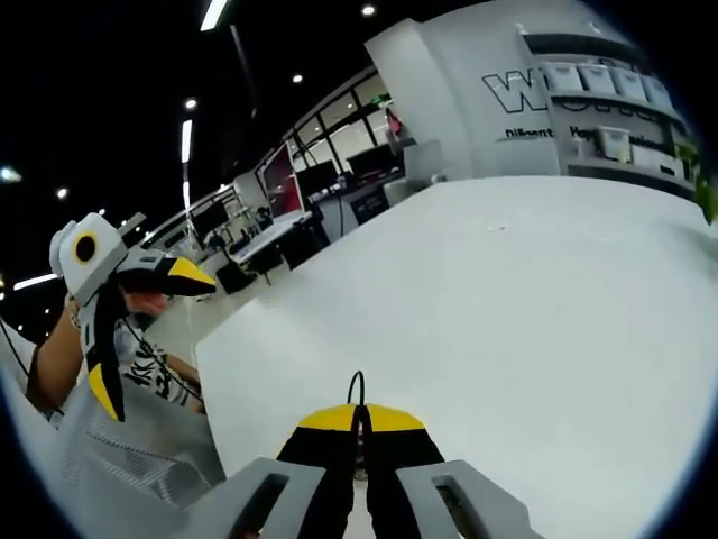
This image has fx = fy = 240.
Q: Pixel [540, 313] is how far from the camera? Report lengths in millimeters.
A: About 209 mm.
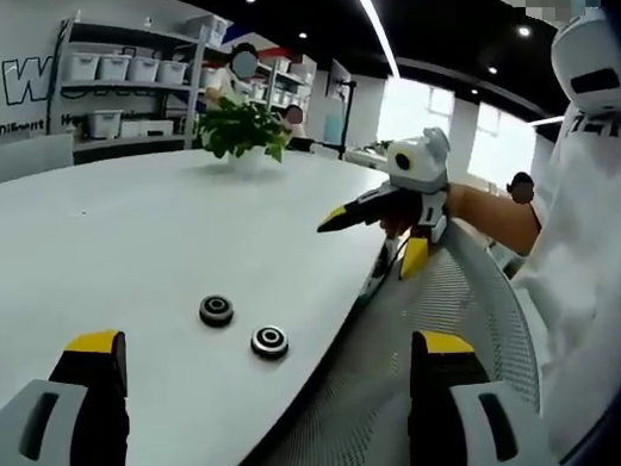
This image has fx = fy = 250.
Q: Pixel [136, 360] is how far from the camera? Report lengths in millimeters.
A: About 199 mm.
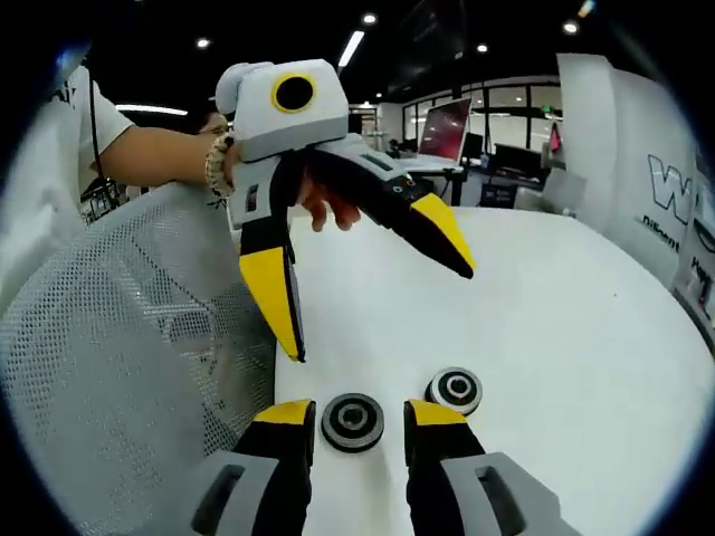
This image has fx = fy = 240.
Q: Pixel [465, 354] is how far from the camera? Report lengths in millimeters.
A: About 202 mm.
